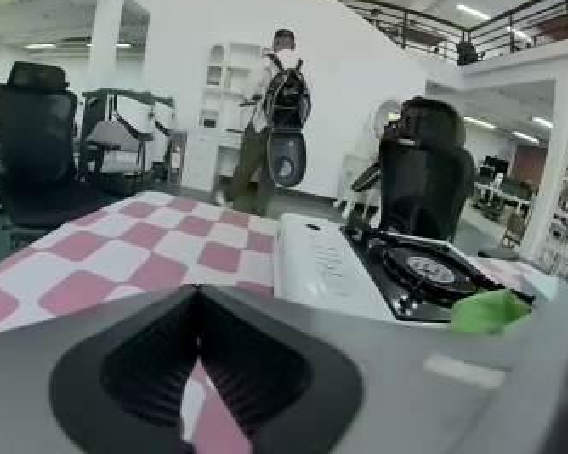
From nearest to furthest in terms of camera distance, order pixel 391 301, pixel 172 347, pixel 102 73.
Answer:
1. pixel 172 347
2. pixel 391 301
3. pixel 102 73

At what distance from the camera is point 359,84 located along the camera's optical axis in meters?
3.100

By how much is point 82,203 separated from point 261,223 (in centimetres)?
98.6

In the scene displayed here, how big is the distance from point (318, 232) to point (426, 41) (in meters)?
6.141

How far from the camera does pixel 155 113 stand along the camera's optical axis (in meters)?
2.251

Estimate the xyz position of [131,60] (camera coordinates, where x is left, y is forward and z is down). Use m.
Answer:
(3.048, 3.952, -3.479)

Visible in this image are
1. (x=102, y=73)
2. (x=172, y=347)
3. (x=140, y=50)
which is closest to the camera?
(x=172, y=347)

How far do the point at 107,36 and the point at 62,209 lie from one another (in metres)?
2.488

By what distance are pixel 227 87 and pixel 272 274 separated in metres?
3.101

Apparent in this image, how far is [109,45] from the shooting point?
193.7 cm

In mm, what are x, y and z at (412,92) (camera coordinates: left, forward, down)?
(-1860, 3240, -1697)

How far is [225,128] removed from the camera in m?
3.083

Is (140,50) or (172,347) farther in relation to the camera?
(140,50)

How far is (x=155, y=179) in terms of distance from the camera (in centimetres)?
272.4

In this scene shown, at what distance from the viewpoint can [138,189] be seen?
2.179 meters

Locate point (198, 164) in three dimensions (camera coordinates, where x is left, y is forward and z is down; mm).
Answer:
(985, 2822, -724)

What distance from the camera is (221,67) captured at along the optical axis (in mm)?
2713

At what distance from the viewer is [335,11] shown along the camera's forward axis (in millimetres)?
2667

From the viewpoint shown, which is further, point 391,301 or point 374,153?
point 374,153

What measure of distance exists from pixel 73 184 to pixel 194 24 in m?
2.849

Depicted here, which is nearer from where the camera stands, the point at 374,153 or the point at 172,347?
the point at 172,347

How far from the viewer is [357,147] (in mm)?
3425

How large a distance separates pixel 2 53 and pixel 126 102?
5597 millimetres
